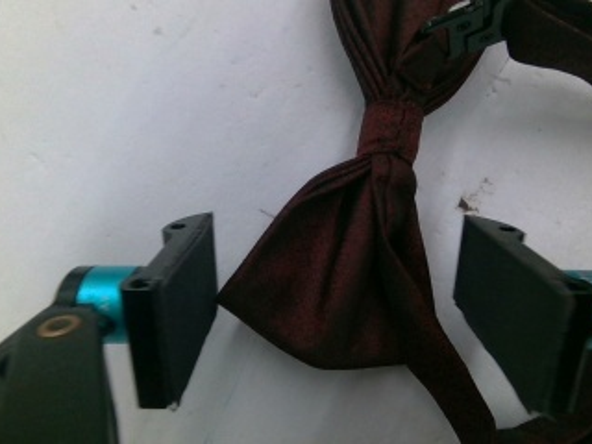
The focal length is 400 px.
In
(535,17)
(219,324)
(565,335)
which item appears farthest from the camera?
(219,324)

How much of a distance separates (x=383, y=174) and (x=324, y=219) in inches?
0.72

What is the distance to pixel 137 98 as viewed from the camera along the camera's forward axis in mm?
128

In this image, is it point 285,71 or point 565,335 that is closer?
point 565,335

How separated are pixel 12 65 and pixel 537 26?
15.7cm

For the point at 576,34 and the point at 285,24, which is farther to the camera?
the point at 285,24

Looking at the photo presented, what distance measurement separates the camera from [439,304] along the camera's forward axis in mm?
114

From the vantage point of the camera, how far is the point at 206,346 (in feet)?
0.379

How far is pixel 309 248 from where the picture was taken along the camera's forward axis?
0.099m

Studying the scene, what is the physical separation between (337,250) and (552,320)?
0.048 m

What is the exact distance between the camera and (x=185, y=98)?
12.7cm

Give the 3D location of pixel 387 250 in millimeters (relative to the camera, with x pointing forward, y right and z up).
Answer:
(98, 22, -7)

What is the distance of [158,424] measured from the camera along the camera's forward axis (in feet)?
0.370

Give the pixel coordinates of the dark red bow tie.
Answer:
(359, 250)

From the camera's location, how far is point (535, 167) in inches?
4.65

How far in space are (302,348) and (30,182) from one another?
0.327ft

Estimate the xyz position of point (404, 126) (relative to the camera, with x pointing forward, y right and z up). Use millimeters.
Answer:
(105, 28, 25)

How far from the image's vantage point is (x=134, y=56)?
0.130 metres
